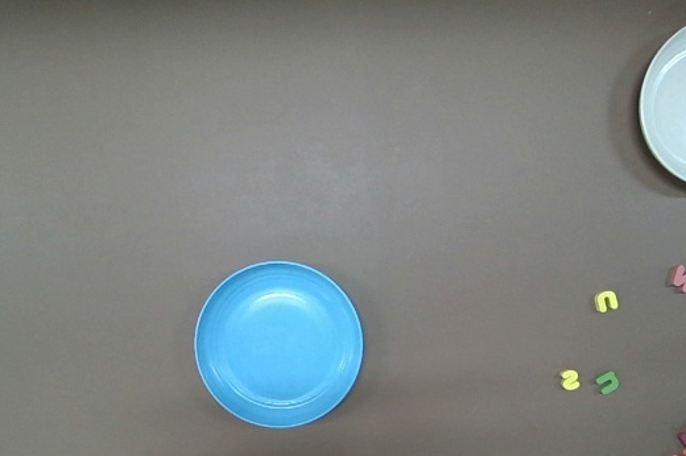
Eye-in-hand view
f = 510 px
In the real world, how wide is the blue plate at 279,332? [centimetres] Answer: Roughly 19.7 centimetres.
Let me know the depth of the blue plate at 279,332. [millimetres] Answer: Roughly 617 millimetres.
